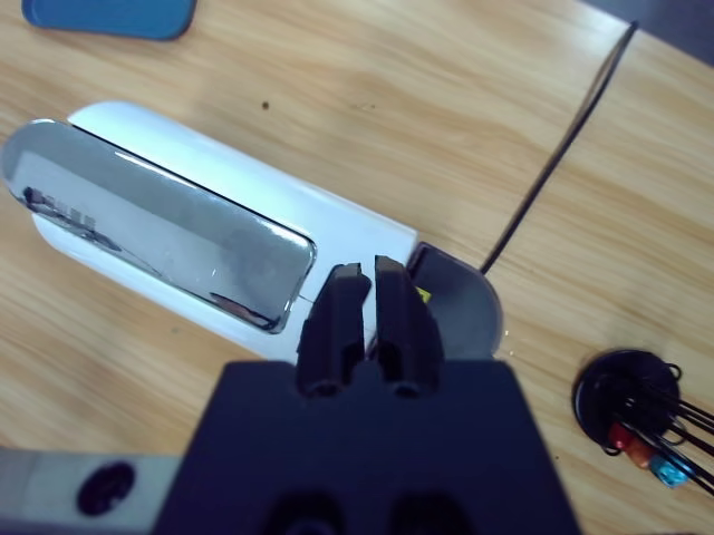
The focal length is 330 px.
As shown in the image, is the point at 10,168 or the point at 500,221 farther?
the point at 500,221

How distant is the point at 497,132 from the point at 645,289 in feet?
0.756

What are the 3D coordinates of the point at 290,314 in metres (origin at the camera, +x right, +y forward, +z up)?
(-0.036, 0.156, -0.015)

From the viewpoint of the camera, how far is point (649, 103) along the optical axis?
33.9cm

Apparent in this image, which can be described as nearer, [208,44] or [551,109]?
[551,109]

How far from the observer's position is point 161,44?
0.385m

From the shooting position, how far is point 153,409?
0.405 metres

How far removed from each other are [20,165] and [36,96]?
1.290ft

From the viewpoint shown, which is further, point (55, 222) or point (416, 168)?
point (416, 168)

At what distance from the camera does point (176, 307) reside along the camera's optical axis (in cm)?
17.2

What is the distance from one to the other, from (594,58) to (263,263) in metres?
0.413

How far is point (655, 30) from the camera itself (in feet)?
1.099

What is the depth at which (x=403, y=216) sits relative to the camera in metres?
0.369

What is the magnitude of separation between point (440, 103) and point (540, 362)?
30.4cm

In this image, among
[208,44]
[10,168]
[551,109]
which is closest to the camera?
[10,168]

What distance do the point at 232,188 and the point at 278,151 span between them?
0.797ft

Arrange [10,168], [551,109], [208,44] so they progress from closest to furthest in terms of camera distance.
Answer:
[10,168]
[551,109]
[208,44]

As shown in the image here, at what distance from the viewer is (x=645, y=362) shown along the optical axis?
34.3cm

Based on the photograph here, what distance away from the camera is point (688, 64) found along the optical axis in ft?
1.092

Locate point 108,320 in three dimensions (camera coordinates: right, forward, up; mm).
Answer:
(-317, 404, -46)

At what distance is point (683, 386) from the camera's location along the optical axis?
13.78 inches

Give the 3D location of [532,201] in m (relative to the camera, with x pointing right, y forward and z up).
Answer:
(0.177, 0.352, 0.087)

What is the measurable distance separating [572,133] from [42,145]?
1.412ft
